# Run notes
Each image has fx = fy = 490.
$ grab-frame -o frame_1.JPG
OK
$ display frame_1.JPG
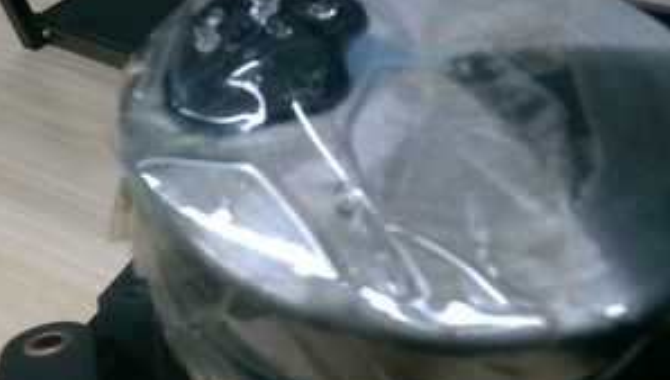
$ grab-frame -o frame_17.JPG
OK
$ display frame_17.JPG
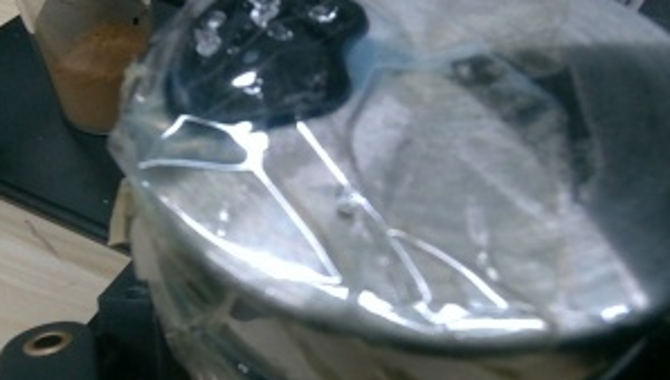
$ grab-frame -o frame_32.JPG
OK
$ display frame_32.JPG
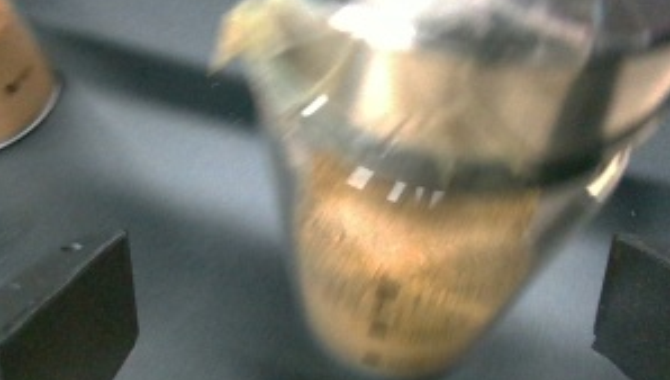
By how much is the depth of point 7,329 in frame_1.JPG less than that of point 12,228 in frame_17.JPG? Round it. 7 centimeters
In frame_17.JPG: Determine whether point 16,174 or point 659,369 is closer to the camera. point 659,369
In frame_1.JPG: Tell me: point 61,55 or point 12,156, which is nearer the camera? point 12,156
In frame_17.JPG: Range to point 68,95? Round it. approx. 26 centimeters
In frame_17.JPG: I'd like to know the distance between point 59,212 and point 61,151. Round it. approx. 4 centimeters
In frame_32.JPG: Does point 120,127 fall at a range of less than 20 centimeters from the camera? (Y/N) N
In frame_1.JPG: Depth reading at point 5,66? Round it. approx. 27 centimeters
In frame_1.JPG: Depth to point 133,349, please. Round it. approx. 7 centimeters
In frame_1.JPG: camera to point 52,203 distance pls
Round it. approx. 21 centimeters
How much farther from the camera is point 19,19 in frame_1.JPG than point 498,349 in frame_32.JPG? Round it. 7 centimeters
